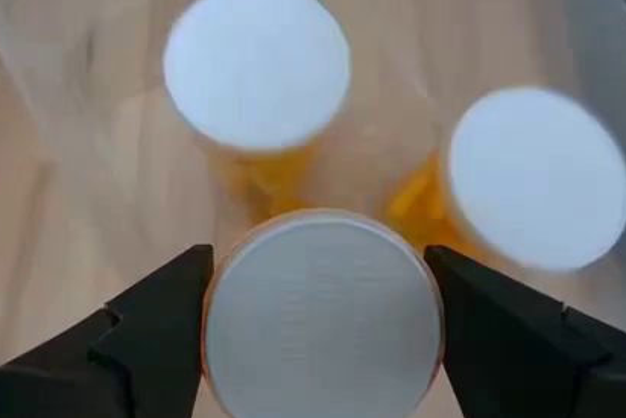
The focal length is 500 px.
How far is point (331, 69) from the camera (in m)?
0.12
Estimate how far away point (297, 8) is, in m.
0.12
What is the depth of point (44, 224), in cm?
17.6
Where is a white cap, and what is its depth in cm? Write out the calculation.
Location: (322, 321)
Opposite edges: (205, 329), (441, 329)
Apparent size = 441 - 205 = 236 px
Real size ≈ 4.5 cm
Depth = focal length · real size / apparent size = 500 · 4.5 / 236 = 9.5 cm
